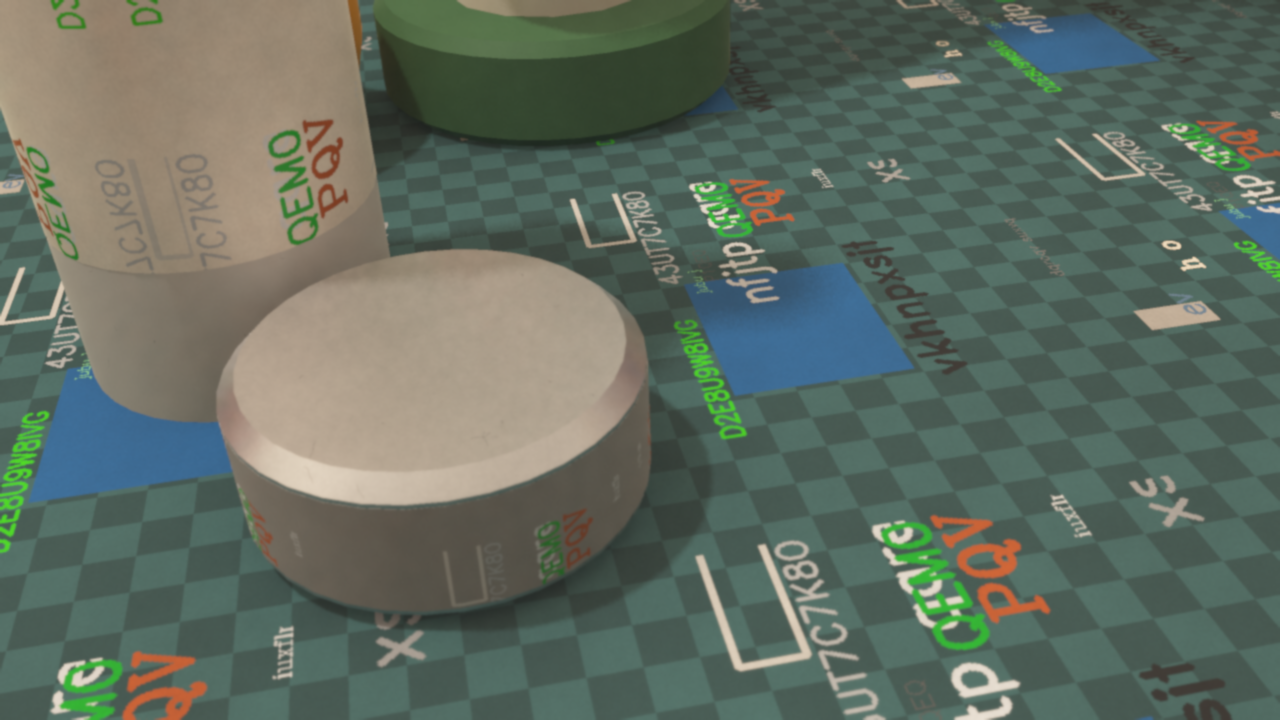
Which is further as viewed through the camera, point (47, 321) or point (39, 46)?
point (47, 321)

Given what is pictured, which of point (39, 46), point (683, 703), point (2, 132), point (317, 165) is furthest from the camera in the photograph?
point (2, 132)

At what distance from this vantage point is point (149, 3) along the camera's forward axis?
0.23 m

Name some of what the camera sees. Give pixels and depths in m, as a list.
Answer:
- can [438, 430]: 0.225 m

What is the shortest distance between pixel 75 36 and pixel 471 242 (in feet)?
0.44

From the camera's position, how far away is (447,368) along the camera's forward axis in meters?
0.24

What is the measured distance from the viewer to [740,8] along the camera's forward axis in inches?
19.78

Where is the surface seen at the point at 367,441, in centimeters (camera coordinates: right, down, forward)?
(-4.9, 1.5, 22.3)

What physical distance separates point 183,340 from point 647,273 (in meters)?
0.12

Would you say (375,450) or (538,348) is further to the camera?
(538,348)

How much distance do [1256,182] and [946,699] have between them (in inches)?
8.96

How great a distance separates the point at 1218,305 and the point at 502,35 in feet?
0.72

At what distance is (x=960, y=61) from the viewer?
45.0cm

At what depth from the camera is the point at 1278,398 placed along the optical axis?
0.28 m

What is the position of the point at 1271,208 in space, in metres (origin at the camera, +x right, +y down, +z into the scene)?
(0.179, -0.043, 0.354)

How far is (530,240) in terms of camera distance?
0.35 m

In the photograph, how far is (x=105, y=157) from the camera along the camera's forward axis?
249mm

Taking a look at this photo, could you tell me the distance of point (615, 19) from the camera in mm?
396
